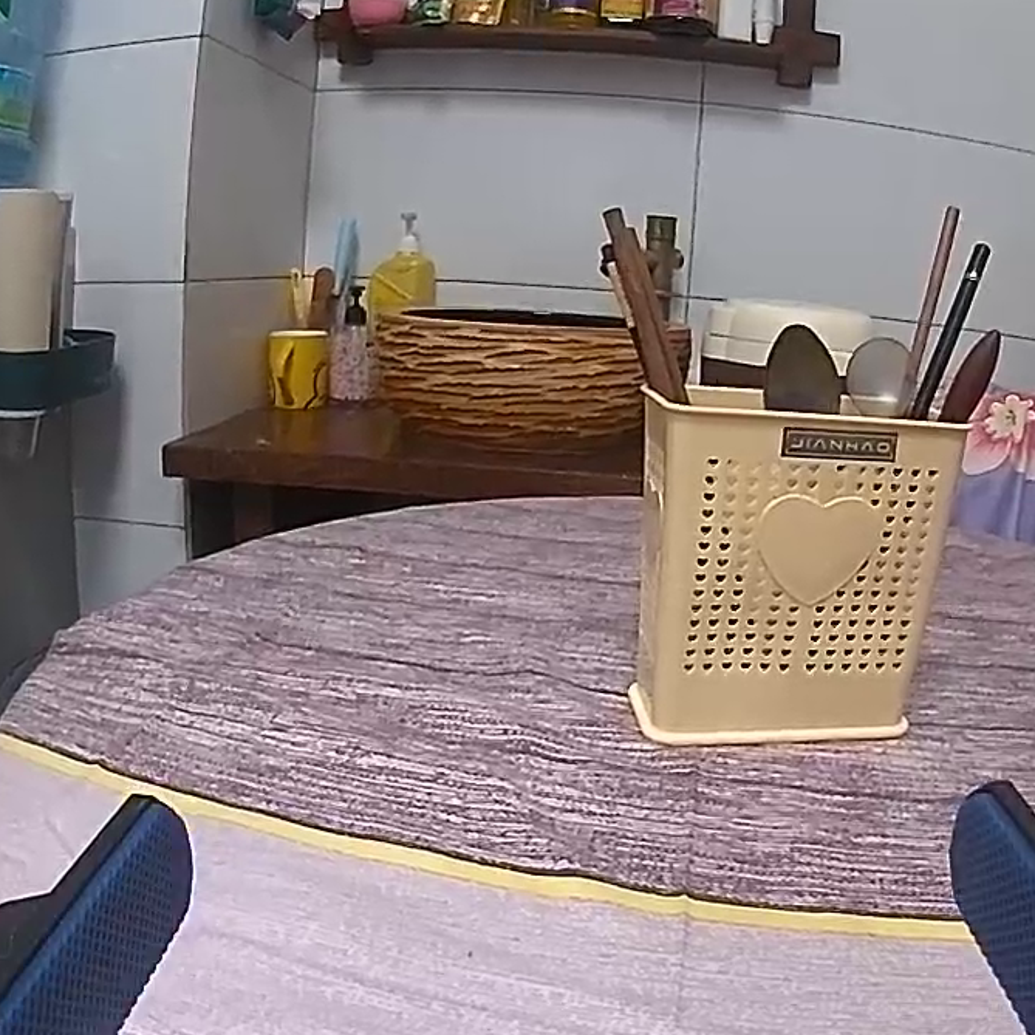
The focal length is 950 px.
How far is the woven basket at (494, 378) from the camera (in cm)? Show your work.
Real size ≈ 15.1 cm
Edge pixels: (505, 448), (511, 311)
Apparent size = √((511 - 505)² + (448 - 311)²) = 137 px
Distance from the camera = focal length × real size / apparent size = 950 × 15.1 / 137 = 104.7 cm
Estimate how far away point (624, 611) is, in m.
0.580
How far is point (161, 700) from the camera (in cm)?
41.7
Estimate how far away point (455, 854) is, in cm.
33.0
